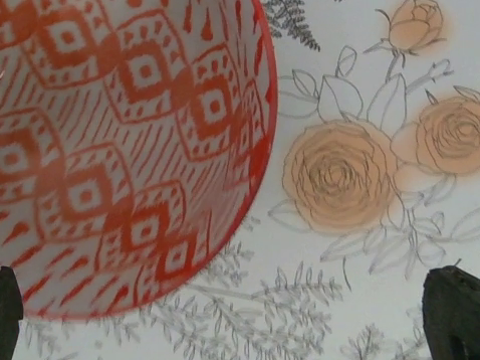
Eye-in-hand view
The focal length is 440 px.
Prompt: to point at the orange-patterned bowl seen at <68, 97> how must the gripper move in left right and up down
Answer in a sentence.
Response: Move 5.5 cm left and 1.7 cm up to align with the orange-patterned bowl seen at <68, 97>.

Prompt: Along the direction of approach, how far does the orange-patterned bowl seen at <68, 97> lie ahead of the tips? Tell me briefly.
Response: Looks like 7.9 cm.

